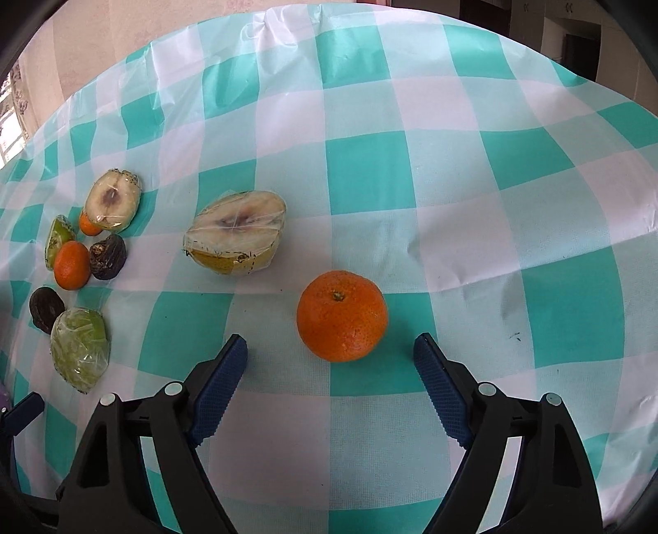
**Question:** Is pixel (377,92) more remote from the camera than pixel (320,365)? Return JSON.
**Answer:** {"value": true}

**Question:** Checking: how far is pixel (415,309) from pixel (325,152) in cm? Return JSON.
**Answer:** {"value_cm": 12.1}

**Question:** Not the pixel distance, the real one: how far is pixel (356,284) from pixel (344,102) in cm? Return JSON.
**Answer:** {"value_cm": 14.7}

